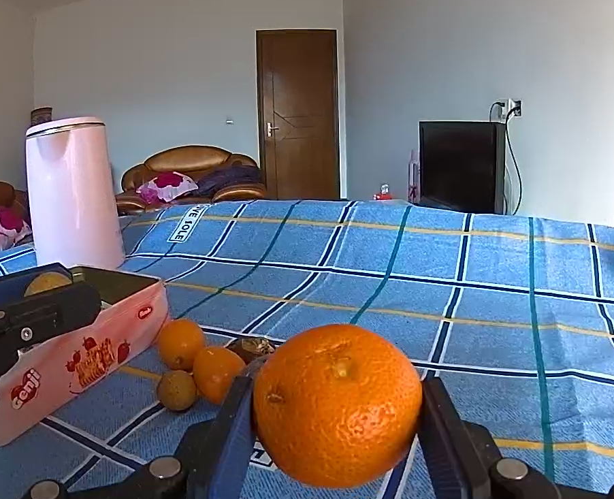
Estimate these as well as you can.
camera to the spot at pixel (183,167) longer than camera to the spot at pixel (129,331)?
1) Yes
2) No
1

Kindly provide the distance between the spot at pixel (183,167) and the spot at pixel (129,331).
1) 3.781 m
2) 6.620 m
1

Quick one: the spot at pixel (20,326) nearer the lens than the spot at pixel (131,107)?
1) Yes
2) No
1

